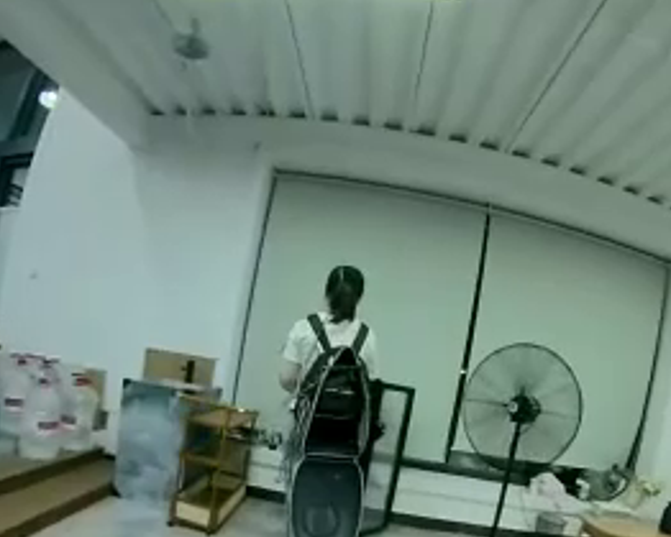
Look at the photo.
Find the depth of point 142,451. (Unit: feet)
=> 7.0
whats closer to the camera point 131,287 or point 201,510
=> point 201,510
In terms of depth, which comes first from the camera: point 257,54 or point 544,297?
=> point 257,54
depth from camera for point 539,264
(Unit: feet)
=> 10.0
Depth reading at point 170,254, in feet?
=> 10.2
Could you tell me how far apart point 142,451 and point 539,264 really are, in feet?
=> 10.7
